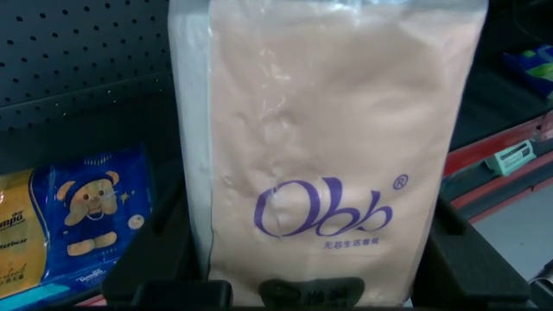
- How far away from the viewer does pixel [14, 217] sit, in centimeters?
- Maybe 29.5 cm.
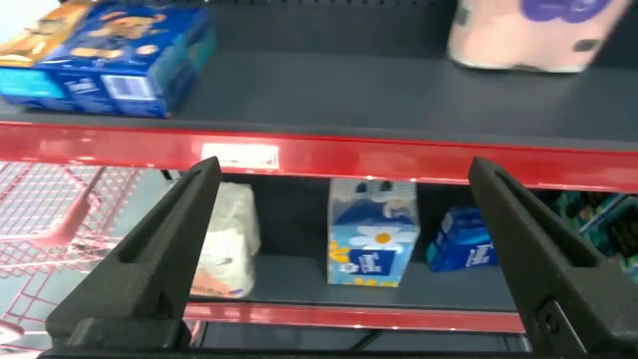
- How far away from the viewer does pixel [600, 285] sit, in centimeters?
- Maybe 7.3 cm.
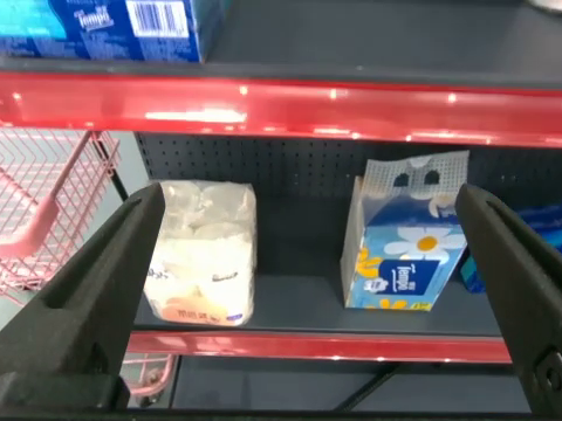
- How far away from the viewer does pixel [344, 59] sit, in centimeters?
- Maybe 29.2 cm.
